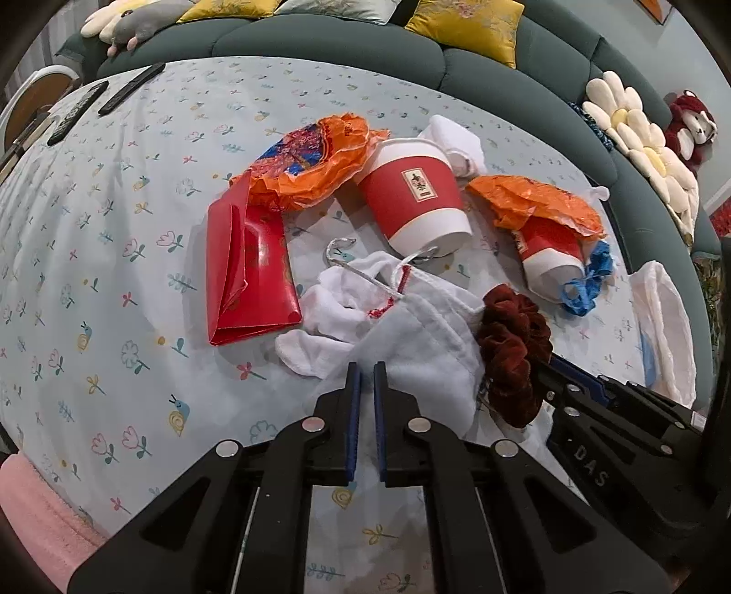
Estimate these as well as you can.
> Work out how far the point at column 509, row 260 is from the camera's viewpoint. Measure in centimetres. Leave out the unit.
21.2
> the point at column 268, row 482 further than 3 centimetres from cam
Yes.
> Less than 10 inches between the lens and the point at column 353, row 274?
Yes.
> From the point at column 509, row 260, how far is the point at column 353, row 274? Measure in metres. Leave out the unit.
0.136
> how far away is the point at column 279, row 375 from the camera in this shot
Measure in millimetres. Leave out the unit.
142
